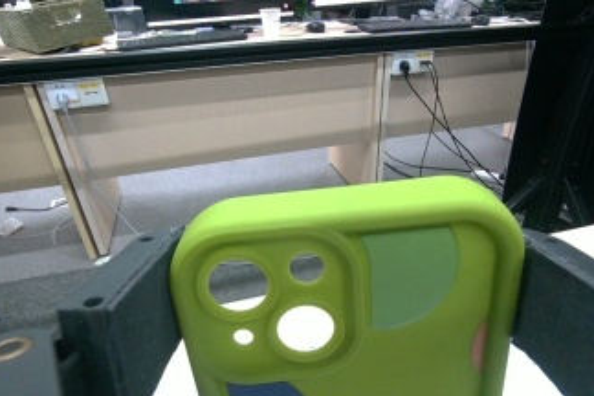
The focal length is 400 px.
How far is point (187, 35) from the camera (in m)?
1.47
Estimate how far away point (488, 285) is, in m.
0.08
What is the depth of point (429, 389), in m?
0.09
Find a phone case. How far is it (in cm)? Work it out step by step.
Location: (354, 356)
Edge pixels: (176, 308), (514, 308)
Apparent size = 514 − 176 = 338 px
Physical size ≈ 6.9 cm
Distance = focal length × physical size / apparent size = 400 × 6.9 / 338 = 8.2 cm
